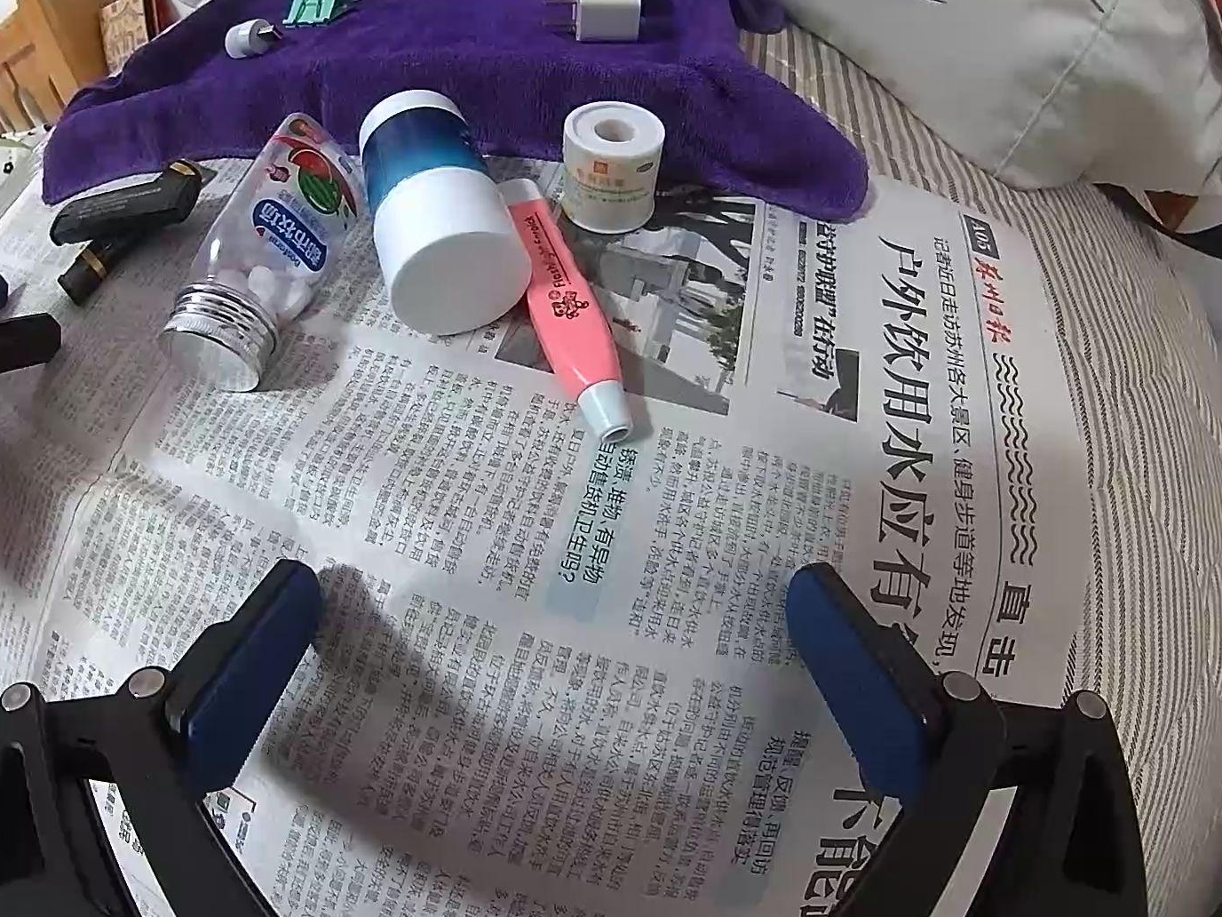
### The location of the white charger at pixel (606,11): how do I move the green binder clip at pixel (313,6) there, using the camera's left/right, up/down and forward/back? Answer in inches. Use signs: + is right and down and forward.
6.8, 2.7, -1.8

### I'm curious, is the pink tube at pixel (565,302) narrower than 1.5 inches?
yes

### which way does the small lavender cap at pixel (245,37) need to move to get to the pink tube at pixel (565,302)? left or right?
right

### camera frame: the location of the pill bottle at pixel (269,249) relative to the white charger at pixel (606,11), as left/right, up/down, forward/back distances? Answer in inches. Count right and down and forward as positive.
-3.9, 5.4, -2.8

